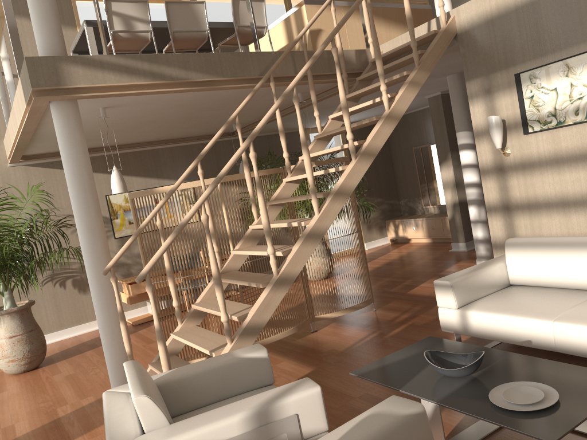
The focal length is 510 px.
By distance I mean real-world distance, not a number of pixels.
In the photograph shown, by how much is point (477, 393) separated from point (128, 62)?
3380 mm

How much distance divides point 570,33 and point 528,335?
86.2 inches

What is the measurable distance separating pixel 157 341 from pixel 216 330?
9.25 ft

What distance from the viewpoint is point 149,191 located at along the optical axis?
4.22m

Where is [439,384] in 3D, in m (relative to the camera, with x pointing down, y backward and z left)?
(0.85, -2.64, -0.76)

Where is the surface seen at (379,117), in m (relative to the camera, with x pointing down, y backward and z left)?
(-0.81, -4.02, -0.68)

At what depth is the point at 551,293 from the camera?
347 cm

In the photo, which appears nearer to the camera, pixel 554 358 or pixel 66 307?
pixel 554 358

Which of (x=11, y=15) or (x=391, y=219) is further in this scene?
(x=391, y=219)

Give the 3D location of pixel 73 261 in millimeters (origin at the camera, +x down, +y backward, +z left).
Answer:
(567, -6936, 2999)

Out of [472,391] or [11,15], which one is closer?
[472,391]

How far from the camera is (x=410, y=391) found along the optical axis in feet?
8.57

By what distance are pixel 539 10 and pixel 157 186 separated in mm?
5517

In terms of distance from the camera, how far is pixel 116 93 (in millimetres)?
3928

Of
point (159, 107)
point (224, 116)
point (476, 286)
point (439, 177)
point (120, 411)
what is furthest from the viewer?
point (439, 177)

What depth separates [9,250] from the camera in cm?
536

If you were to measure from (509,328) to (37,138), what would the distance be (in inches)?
199

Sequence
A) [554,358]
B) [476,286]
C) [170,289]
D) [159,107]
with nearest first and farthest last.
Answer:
[554,358]
[476,286]
[170,289]
[159,107]

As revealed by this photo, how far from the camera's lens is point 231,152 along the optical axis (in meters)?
8.26

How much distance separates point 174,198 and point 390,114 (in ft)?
14.9

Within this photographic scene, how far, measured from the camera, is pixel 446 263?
23.0 ft

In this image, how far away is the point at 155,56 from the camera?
4104 mm

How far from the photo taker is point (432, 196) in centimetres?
941
